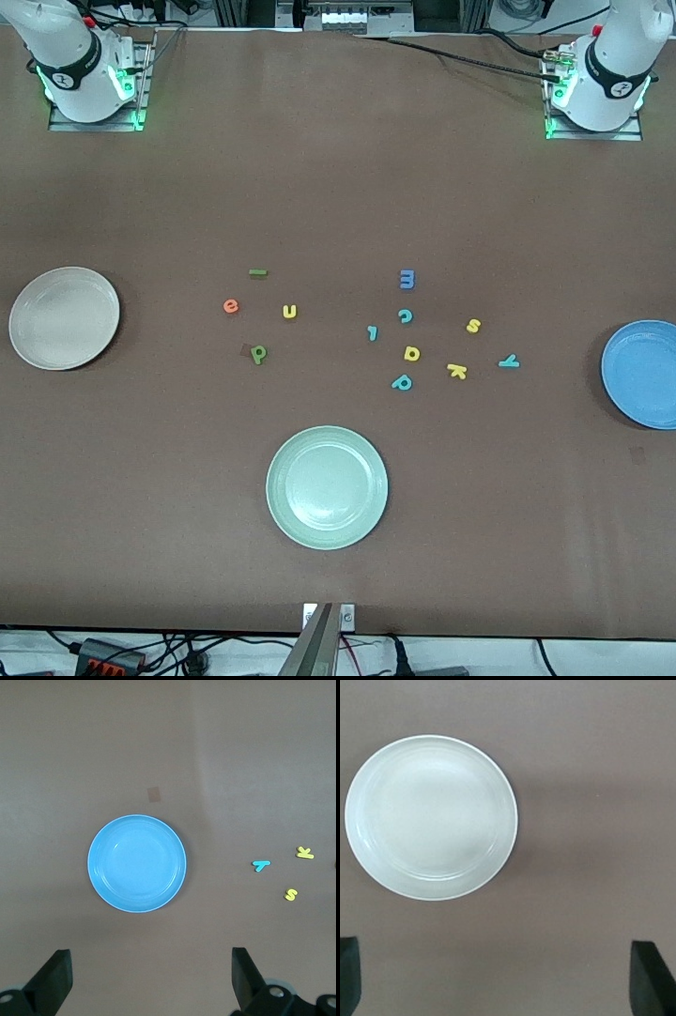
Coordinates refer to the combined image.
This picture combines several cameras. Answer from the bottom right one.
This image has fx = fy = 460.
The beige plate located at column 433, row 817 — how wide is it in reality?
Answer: 19.8 cm.
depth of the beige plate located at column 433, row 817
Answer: 54.9 cm.
